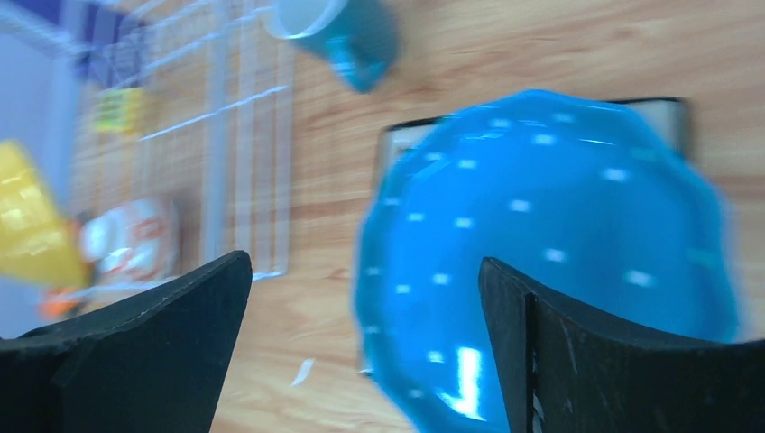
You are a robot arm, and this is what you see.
If you pull the blue-dotted plate near (543, 184) toward the centre of the photo, on which side of it are you, right or left?
Answer:
left
With x growing to the right, is centre_x minus the yellow bowl near (41, 259)'s x less than zero?
Answer:
no
If this photo were cropped to just its left half, would most of the yellow bowl near (41, 259) survive the crop?
Answer:
yes
